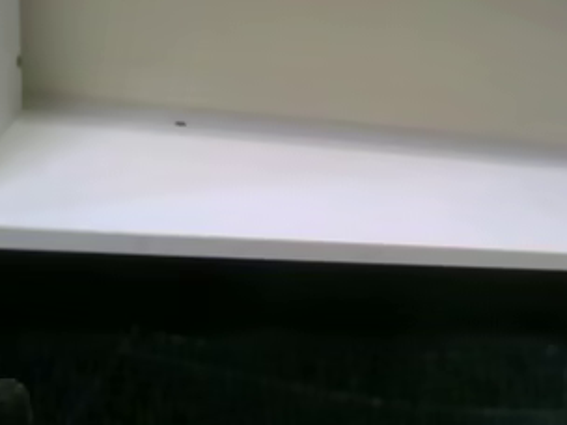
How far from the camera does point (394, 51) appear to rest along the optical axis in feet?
1.640

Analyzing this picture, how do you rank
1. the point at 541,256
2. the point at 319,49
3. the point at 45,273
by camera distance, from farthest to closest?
the point at 319,49
the point at 45,273
the point at 541,256

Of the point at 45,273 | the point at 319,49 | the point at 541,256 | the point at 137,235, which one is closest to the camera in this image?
the point at 137,235

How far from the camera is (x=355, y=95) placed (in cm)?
51.6

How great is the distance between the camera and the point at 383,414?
345mm

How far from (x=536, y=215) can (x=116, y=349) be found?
287mm

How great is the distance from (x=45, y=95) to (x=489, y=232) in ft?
1.131

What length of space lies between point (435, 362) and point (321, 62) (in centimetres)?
25.4

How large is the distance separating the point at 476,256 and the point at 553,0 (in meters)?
0.270

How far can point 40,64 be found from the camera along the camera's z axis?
1.557ft

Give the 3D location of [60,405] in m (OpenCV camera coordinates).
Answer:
(-0.116, 0.101, 0.327)

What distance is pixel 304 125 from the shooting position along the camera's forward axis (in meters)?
0.506

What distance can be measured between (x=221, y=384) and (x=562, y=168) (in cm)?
34.1

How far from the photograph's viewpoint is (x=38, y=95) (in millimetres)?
481

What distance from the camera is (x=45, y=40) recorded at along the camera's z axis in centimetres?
46.6

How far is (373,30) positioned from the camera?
489mm

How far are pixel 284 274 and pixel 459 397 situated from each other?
161mm

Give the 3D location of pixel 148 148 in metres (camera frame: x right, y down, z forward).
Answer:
(-0.090, -0.044, 0.421)

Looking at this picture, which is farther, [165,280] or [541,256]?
[165,280]

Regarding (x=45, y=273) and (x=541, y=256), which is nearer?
(x=541, y=256)

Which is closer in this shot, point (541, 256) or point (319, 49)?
point (541, 256)

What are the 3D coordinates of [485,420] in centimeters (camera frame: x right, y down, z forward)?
(11.8, 12.1, 34.8)

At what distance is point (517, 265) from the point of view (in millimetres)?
363
